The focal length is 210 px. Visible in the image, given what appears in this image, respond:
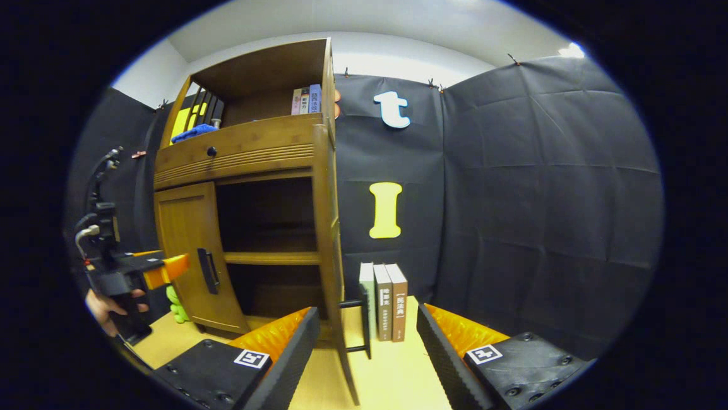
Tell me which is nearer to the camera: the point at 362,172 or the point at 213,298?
the point at 213,298

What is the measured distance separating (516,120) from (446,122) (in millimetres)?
488

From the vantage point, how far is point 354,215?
3.312 feet

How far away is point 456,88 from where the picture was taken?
3.131 ft

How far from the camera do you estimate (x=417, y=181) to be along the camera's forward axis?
1.07 m

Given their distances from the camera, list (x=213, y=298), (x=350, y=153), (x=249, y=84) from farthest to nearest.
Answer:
1. (x=350, y=153)
2. (x=249, y=84)
3. (x=213, y=298)

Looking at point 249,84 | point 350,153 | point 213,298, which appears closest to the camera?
point 213,298

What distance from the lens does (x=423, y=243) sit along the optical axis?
1088mm

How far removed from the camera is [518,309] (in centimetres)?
57.1

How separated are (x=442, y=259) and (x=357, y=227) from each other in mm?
562

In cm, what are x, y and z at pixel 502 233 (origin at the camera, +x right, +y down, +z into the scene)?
(62.0, 13.4, 74.3)

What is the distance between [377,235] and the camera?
3.390ft

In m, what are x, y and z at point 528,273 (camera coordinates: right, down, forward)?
(0.681, 0.307, 0.581)

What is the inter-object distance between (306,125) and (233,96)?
0.70 m

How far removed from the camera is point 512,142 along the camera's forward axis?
679 millimetres

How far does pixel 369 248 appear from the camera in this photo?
1.03m

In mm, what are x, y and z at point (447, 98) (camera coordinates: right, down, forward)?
(525, -773, 1042)

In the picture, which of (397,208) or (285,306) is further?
(397,208)

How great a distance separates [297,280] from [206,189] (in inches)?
24.07

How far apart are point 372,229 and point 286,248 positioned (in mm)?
545

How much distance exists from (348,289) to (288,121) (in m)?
0.96

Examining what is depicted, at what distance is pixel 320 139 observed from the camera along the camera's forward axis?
0.496 ft
